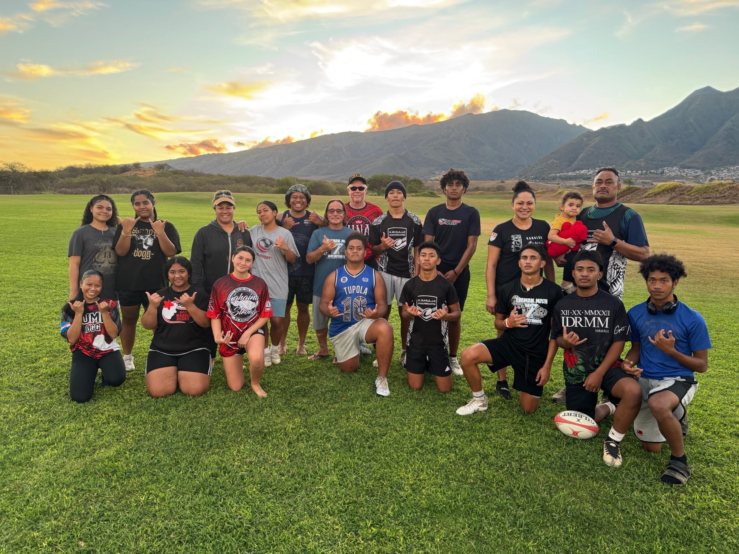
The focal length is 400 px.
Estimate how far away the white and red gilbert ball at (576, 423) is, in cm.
364.8
